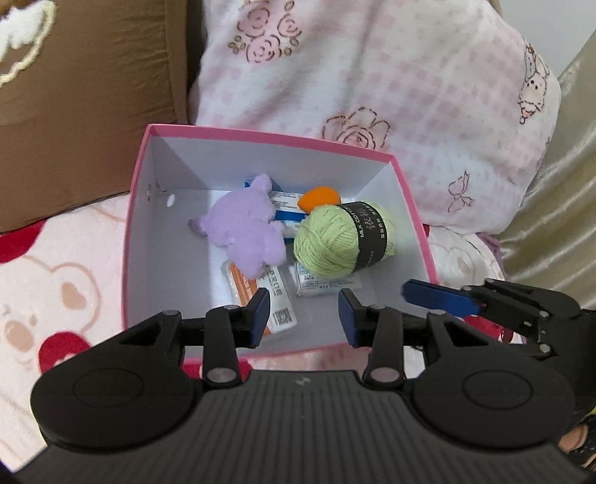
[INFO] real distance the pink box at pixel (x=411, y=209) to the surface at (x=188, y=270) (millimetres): 253
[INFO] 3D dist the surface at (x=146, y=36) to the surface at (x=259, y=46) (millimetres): 111
